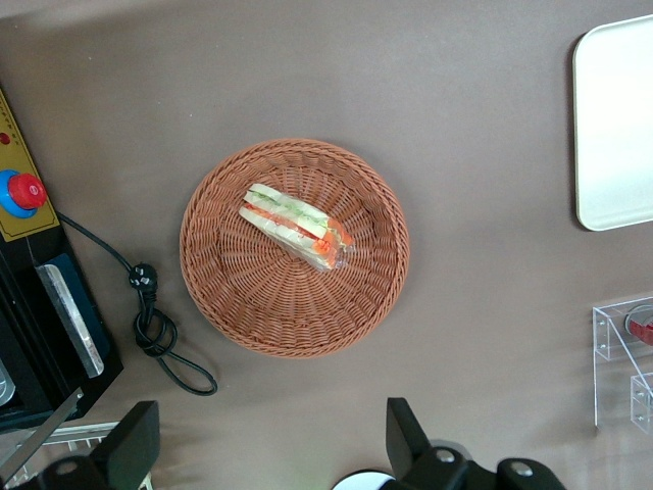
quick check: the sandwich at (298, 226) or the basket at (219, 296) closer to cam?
the sandwich

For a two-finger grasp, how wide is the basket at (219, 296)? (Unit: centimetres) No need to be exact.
roughly 29 cm

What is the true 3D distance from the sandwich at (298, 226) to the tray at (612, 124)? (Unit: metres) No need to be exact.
roughly 0.45 m

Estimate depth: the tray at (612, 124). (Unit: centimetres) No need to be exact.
roughly 53 cm

